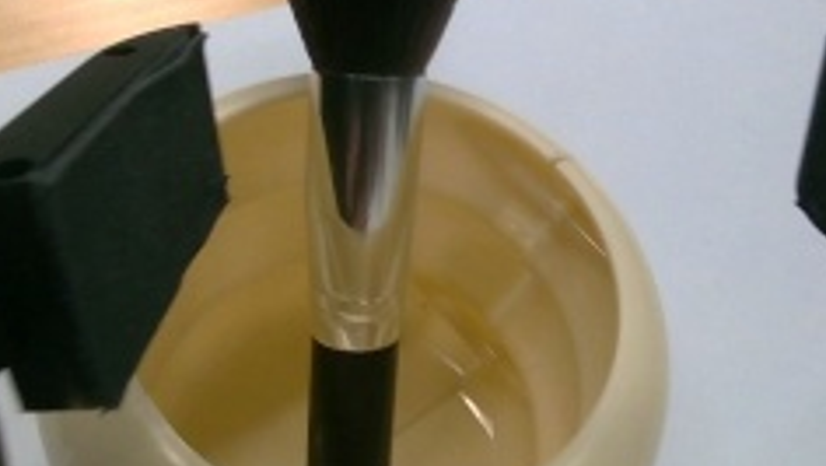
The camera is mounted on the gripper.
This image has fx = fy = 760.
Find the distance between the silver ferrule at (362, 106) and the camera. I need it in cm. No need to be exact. about 12 cm
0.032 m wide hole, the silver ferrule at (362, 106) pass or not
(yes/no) yes
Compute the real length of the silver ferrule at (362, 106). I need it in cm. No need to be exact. about 5 cm
